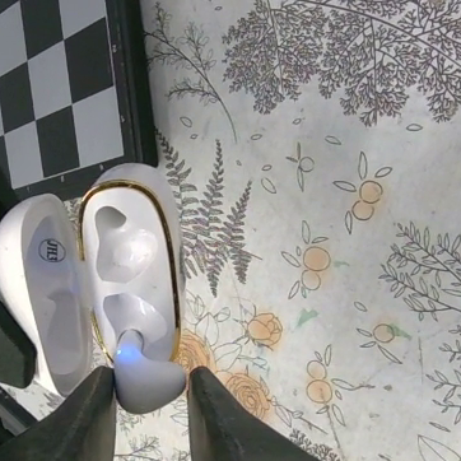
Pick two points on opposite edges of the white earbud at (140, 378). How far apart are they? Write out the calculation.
Physical size ~ 1.8 cm
Edge pixels: (114, 357), (170, 401)
Apparent size = sqrt((170 - 114)**2 + (401 - 357)**2) = 71 px
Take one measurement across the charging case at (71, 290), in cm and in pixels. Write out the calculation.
Physical size ~ 4.4 cm
Edge pixels: (0, 295), (183, 284)
Apparent size = sqrt((183 - 0)**2 + (295 - 284)**2) = 183 px
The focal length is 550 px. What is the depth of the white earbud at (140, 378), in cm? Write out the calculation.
Depth = focal length * physical size / apparent size = 550 * 1.8 / 71 = 13.9 cm
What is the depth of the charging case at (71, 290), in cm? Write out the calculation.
Depth = focal length * physical size / apparent size = 550 * 4.4 / 183 = 13.2 cm
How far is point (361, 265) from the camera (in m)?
0.232
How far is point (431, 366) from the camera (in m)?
0.219
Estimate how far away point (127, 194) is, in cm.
12.7
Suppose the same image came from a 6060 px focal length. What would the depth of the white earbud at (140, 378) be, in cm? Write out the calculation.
Depth = focal length * physical size / apparent size = 6060 * 1.8 / 71 = 153.6 cm
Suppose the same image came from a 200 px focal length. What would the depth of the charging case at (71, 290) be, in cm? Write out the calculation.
Depth = focal length * physical size / apparent size = 200 * 4.4 / 183 = 4.8 cm
